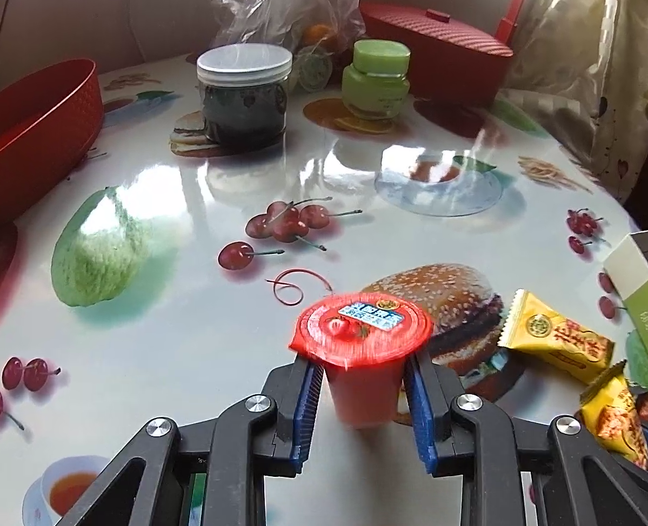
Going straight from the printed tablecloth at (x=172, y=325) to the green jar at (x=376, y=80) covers 23.7 centimetres.
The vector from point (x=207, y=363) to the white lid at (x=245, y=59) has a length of 19.8 centimetres.
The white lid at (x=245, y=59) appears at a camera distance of 19.9 centimetres.
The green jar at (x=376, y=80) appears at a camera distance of 24.5 centimetres.
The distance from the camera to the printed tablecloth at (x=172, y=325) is 14.3 centimetres.
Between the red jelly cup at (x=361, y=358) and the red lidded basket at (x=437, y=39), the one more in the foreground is the red jelly cup.
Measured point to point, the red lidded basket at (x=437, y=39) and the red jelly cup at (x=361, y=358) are 32.4 centimetres apart.
